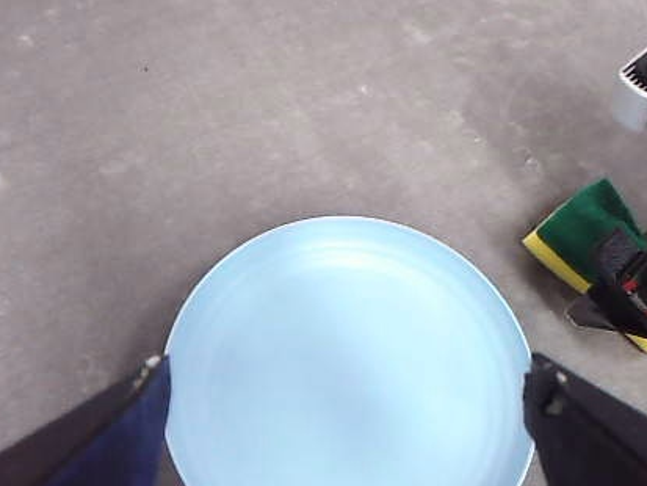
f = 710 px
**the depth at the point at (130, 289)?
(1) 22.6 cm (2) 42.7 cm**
2

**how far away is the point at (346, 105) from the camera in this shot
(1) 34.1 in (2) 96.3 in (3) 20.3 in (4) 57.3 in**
3

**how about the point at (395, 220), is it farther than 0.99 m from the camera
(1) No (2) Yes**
1

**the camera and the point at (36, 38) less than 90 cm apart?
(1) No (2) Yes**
2

